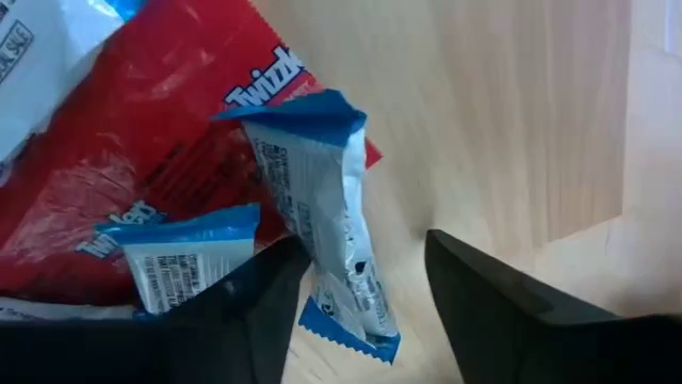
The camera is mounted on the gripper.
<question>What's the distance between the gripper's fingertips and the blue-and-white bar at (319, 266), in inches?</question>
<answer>The fingertips are 1.1 inches from the blue-and-white bar at (319, 266).</answer>
